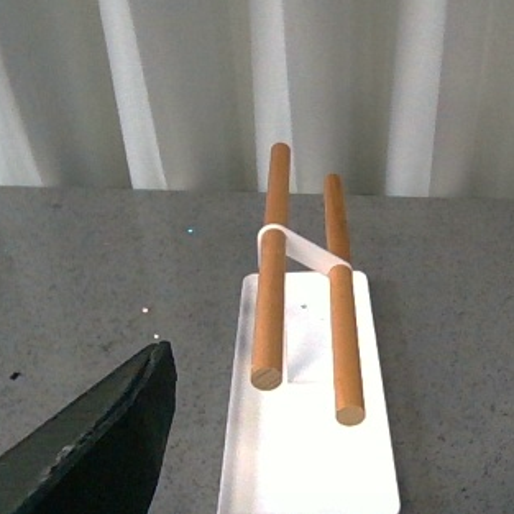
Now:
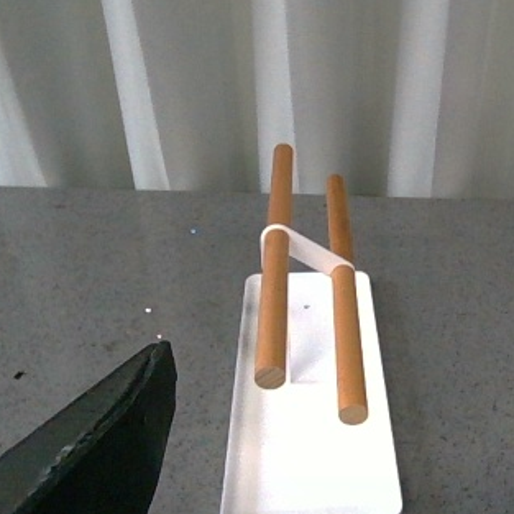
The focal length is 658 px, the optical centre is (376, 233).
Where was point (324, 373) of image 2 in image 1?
[321, 373]
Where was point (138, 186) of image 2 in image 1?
[136, 185]
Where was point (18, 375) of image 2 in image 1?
[15, 375]
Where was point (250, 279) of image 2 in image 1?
[247, 279]
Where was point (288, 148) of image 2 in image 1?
[285, 147]
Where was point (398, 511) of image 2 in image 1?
[395, 512]
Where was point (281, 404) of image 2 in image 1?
[278, 405]
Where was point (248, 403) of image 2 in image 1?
[245, 403]
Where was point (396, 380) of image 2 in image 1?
[394, 380]
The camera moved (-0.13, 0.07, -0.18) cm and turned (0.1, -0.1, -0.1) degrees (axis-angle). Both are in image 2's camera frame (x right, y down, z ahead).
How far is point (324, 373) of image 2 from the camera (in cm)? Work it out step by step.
In image 1: (321, 373)
Lens distortion: small
With the camera's turn undone = (321, 373) rotated by (-0.1, 0.1, 0.1) degrees = (322, 374)
Shift in x = 322 - 324 = -2 px, too small to triangulate
Estimated depth ≈ 49.7 cm
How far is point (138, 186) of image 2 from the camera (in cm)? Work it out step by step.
In image 1: (136, 185)
Lens distortion: small
With the camera's turn undone = (136, 185) rotated by (-0.1, 0.1, 0.1) degrees = (137, 186)
Shift in x = 137 - 138 = -1 px, too small to triangulate
Estimated depth ≈ 73.6 cm
